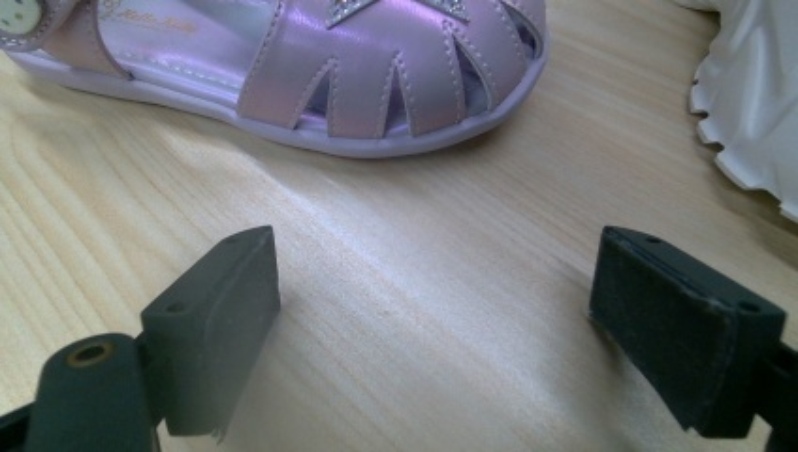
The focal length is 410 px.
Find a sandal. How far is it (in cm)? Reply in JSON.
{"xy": [347, 78], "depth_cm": 10.4}
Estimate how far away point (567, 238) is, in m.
0.112
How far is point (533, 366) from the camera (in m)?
0.096
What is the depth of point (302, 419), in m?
0.091
